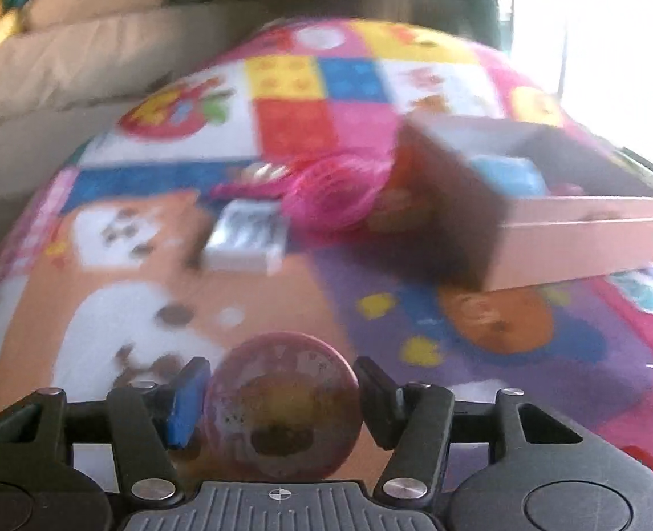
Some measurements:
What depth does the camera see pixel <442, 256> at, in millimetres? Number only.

302

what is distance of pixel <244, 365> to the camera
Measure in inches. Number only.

4.8

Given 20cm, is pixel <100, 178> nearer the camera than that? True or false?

false

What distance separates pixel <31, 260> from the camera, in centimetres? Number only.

25.5

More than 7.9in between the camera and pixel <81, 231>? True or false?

true

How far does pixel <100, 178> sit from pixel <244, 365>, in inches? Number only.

13.5

